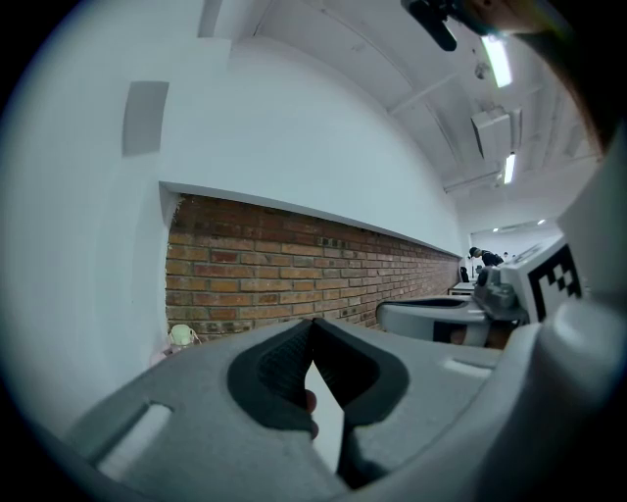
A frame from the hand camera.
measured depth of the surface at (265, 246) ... 65cm
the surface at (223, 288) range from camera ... 54cm
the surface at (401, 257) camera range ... 127cm
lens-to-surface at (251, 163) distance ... 49cm
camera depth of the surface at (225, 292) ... 54cm
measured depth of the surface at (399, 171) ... 121cm
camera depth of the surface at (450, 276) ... 254cm
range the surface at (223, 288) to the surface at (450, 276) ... 394cm
